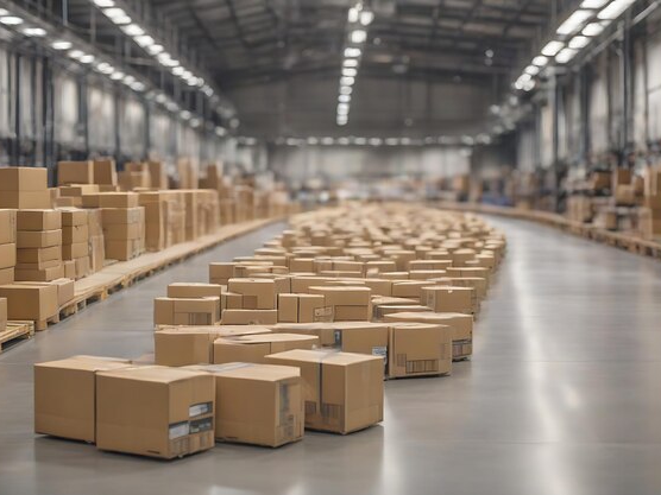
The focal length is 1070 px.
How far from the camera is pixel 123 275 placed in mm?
11257

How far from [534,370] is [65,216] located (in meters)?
5.21

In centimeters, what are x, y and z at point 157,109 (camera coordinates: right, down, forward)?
(-494, -394, 3055)

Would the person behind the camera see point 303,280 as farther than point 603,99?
No

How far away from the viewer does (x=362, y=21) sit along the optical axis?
18402mm

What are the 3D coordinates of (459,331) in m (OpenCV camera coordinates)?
(0.81, 0.53, 6.72)

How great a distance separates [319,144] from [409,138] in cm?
362

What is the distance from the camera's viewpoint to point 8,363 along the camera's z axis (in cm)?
663

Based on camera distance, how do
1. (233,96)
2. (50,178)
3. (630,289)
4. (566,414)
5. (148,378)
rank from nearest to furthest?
(148,378) < (566,414) < (630,289) < (50,178) < (233,96)

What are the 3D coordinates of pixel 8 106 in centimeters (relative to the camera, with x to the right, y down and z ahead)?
(-574, -252, 1911)

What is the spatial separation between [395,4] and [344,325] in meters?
20.9

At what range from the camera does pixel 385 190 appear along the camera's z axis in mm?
42074

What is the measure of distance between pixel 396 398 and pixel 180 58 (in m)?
16.4

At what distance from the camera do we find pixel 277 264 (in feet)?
33.2

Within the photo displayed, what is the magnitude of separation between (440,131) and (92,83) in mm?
20020

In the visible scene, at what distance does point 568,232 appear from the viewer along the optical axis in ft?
82.5

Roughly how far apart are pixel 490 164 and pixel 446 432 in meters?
40.0

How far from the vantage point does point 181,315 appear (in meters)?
7.64

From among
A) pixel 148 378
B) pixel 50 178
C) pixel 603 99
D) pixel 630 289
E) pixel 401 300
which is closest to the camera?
pixel 148 378

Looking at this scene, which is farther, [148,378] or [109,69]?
[109,69]

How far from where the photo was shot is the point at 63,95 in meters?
22.8

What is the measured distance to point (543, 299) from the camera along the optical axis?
10.5 metres

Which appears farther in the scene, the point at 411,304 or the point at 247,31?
the point at 247,31
